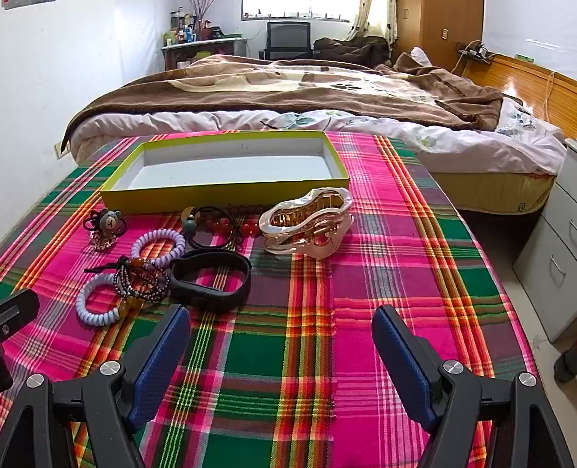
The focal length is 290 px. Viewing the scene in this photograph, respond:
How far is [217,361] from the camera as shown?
0.170m

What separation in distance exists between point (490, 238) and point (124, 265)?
53.08 inches

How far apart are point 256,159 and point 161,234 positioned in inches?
7.50

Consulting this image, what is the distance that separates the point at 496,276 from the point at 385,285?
12.6cm

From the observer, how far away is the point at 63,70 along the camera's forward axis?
3.498 feet

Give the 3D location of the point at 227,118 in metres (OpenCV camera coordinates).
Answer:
(-0.170, -0.325, 0.745)

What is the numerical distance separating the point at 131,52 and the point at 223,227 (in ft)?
7.646

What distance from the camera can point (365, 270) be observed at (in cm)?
23.7

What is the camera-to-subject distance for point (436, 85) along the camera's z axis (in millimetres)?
1360

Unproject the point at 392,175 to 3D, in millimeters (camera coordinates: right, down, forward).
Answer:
(144, -81, 375)

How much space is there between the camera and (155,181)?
1.148ft

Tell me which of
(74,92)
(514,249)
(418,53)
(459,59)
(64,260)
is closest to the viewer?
(64,260)

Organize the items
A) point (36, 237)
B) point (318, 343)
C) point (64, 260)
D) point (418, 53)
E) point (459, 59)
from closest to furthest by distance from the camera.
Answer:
point (318, 343), point (64, 260), point (36, 237), point (459, 59), point (418, 53)

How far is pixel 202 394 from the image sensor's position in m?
0.151

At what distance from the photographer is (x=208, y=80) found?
1.006m

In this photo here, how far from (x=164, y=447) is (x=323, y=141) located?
0.400 m

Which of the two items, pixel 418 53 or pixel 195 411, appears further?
pixel 418 53

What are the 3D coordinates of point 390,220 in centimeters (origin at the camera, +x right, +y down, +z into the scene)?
(11.0, -1.4, 29.4)

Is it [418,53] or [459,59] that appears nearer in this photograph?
[459,59]

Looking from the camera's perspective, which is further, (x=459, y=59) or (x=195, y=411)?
(x=459, y=59)

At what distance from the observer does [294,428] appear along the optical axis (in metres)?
0.137

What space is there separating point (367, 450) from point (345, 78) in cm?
158.1

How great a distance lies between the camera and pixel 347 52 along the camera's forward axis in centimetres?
214.4
